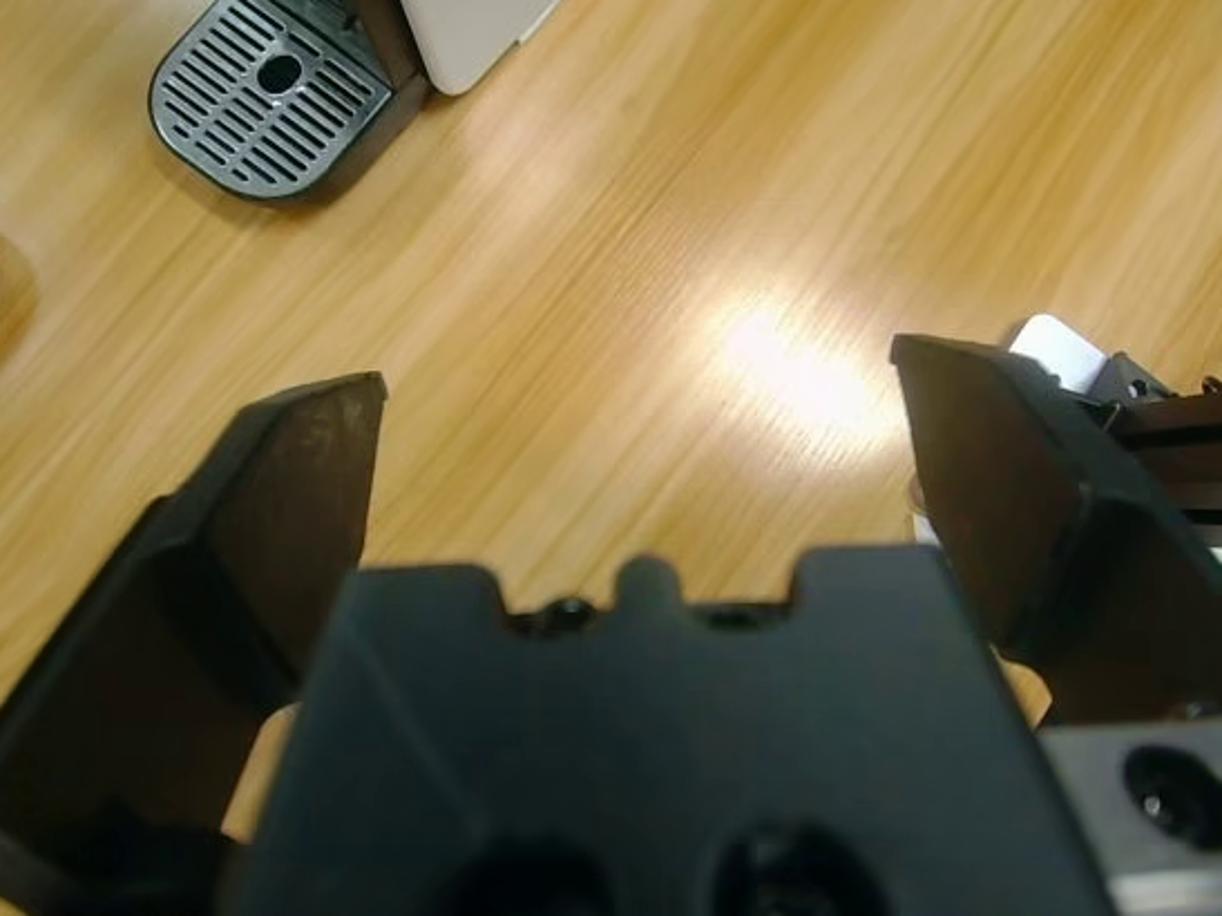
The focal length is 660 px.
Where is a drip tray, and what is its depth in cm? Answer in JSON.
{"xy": [260, 101], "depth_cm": 27.7}
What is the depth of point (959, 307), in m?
0.320
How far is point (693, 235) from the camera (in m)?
0.313
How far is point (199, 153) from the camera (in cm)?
27.2
